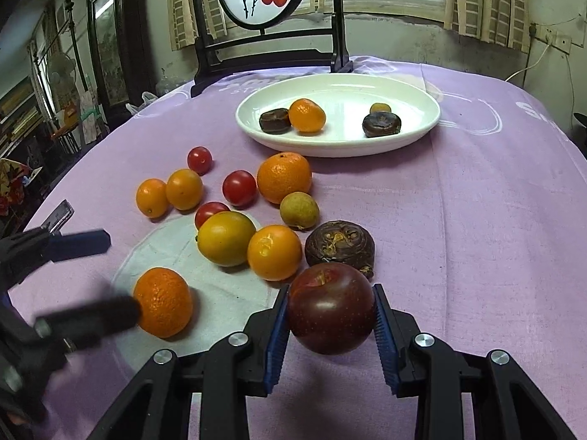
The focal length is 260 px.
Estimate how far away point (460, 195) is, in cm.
20.9
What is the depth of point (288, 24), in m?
0.896
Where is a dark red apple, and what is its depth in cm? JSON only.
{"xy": [331, 311], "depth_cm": 9.1}
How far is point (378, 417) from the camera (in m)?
0.103
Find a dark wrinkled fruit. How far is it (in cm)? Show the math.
Pixel: (340, 243)
Edge pixels: (307, 238), (374, 254)
Size in the image = √((374 - 307)² + (254 - 238)²) = 69 px
Physical size ≈ 4.3 cm
Distance = focal length · physical size / size in the image = 260 · 4.3 / 69 = 16.2 cm
